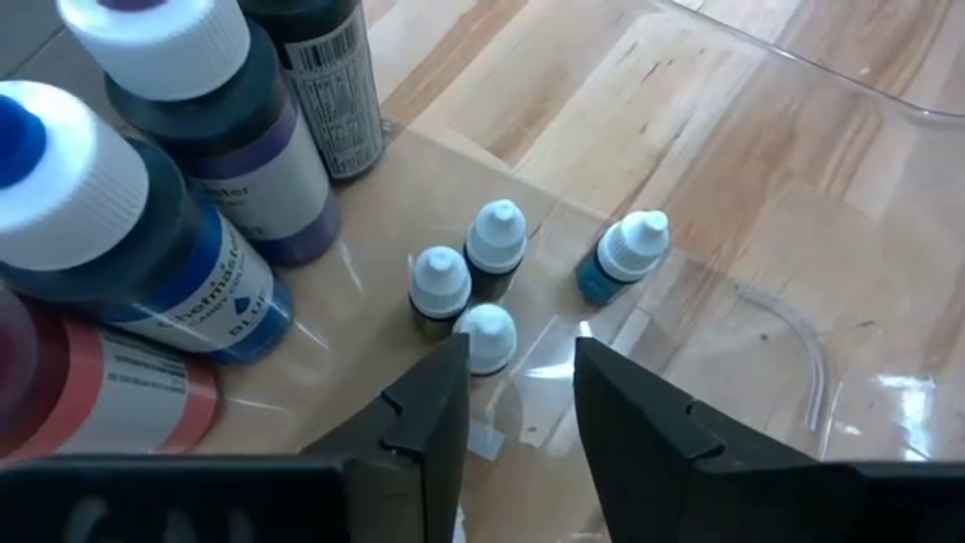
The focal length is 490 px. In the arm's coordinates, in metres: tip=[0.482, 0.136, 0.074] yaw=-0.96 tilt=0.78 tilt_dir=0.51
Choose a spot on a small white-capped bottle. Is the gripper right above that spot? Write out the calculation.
Small white-capped bottle: at (487, 323)
Spot straight below the gripper: (499, 406)
Error right in the picture ≈ -0.007 m
Error up in the picture ≈ 0.014 m
Picture right, in the arm's axes = (cos(yaw), sin(yaw)) = (cos(-0.96), sin(-0.96)) = (0.574, -0.819)
Picture up, in the arm's axes = (-sin(yaw), cos(yaw)) = (0.819, 0.574)
Move = error right × picture right + error up × picture up = -0.007 × (0.574, -0.819) + 0.014 × (0.819, 0.574) = (0.007, 0.014) m
New position = tip + move = (0.482, 0.136) + (0.007, 0.014) = (0.489, 0.150) m
Distance to move = √(0.007² + 0.014²) = 0.016 m
Lined up (within 0.02 m)? 0.016 < 0.02, so yes
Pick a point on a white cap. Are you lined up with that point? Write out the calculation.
White cap: at (169, 46)
Spot straight below the gripper: (499, 406)
Error right in the picture ≈ -0.069 m
Error up in the picture ≈ 0.044 m
Picture right, in the arm's axes = (cos(yaw), sin(yaw)) = (cos(-0.96), sin(-0.96)) = (0.574, -0.819)
Picture up, in the arm's axes = (-sin(yaw), cos(yaw)) = (0.819, 0.574)
Move = error right × picture right + error up × picture up = -0.069 × (0.574, -0.819) + 0.044 × (0.819, 0.574) = (-0.004, 0.082) m
New position = tip + move = (0.482, 0.136) + (-0.004, 0.082) = (0.478, 0.218) m
Distance to move = √((-0.004)² + 0.082²) = 0.082 m
Lined up (within 0.02 m)? 0.082 ≥ 0.02, so no
